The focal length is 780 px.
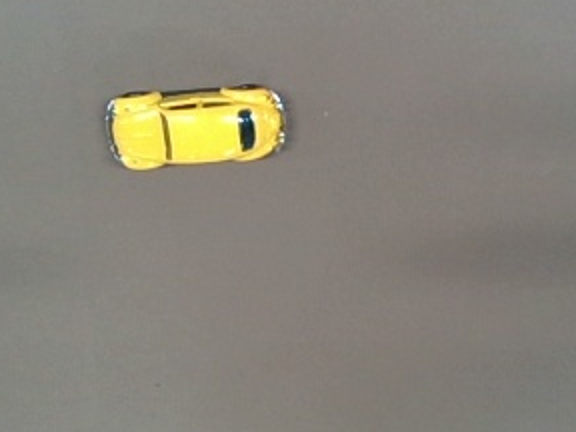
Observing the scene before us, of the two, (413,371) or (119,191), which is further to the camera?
(413,371)

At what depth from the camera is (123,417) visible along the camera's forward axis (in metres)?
0.578

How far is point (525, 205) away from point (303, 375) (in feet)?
0.653

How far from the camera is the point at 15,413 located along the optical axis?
0.577m

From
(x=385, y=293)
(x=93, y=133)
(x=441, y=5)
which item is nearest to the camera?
(x=441, y=5)

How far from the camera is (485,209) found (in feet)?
1.705

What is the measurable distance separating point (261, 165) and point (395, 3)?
0.135m

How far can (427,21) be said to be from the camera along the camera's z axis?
0.480m

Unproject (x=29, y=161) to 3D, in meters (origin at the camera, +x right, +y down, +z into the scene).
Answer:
(-0.168, -0.036, 0.514)

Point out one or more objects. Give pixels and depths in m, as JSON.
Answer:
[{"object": "car", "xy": [197, 127], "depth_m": 0.469}]

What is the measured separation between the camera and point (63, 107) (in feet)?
1.648

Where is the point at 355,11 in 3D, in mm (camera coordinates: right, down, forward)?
(42, -128, 479)

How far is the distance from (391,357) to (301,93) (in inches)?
7.96

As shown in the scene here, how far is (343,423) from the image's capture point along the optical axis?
0.577 metres

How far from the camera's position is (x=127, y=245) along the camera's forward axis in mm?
533

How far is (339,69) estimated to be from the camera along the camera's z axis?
0.492 m

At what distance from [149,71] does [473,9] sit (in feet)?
0.682

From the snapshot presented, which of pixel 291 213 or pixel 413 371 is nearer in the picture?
pixel 291 213
